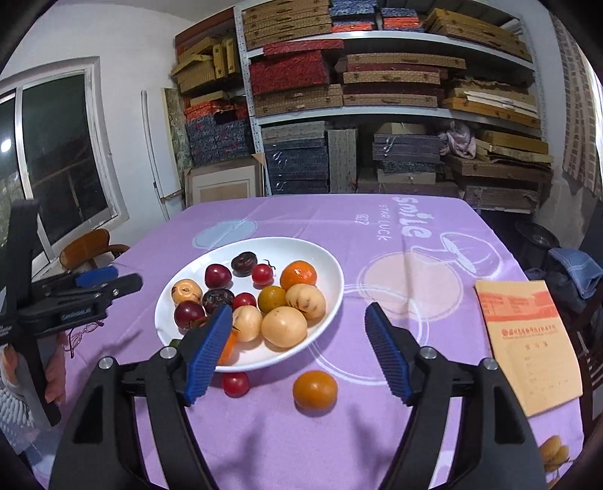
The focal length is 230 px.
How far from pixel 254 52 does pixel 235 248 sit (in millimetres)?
1359

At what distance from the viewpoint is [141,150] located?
119.6 cm

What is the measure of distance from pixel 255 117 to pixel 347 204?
1.042m

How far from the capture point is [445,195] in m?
1.141

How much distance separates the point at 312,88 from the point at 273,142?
16.97 inches

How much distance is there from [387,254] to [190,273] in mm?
333

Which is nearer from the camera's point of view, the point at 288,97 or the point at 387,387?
the point at 387,387

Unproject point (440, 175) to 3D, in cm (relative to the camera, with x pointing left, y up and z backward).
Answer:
(-85.0, 43.7, -114.1)

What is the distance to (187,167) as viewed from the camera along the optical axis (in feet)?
5.267

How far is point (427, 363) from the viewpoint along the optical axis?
0.215 ft

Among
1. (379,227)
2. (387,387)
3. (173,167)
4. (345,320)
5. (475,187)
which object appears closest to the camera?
(387,387)

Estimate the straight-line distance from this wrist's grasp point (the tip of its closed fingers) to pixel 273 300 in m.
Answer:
0.133

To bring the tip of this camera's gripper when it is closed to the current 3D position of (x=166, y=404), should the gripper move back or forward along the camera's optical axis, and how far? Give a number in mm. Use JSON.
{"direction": "back", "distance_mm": 80}

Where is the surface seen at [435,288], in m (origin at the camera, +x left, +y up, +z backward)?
(-0.197, -0.057, -0.283)

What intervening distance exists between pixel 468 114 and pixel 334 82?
79.9 cm

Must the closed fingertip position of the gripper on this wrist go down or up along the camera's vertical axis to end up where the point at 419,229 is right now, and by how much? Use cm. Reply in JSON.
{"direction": "up", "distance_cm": 7.5}

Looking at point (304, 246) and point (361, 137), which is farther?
point (361, 137)

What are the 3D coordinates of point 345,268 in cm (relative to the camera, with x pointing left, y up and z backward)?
(-7.6, -3.2, -35.9)

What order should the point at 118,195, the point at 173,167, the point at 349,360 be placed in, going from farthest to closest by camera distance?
the point at 173,167 > the point at 118,195 > the point at 349,360

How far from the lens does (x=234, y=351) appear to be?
0.235 meters

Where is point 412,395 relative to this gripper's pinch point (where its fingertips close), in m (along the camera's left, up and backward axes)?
(-0.037, -0.012, 0.071)

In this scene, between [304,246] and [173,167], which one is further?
[173,167]

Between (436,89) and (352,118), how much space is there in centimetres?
57.2

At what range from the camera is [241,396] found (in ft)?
0.632

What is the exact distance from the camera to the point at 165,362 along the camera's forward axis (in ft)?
0.219

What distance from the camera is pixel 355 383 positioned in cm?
19.3

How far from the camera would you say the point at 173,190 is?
150.5cm
